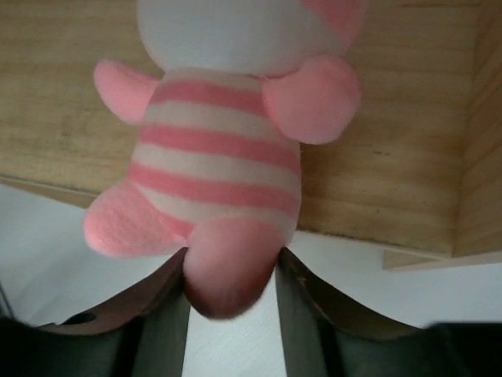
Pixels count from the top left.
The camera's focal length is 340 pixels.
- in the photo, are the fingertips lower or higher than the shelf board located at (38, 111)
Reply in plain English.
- In the photo, the fingertips appear lower than the shelf board located at (38, 111).
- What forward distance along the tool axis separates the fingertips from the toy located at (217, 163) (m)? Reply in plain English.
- Roughly 0.013 m ahead of the tips.
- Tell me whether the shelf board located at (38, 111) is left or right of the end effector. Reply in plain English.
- Should be left.
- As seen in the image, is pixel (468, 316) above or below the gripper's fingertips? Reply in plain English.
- In the image, pixel (468, 316) is below the gripper's fingertips.
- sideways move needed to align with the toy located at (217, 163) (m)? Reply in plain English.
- Roughly 0.006 m left for the toy located at (217, 163).
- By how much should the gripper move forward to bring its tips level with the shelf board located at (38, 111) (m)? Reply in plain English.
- 0.135 m from the fingertips.
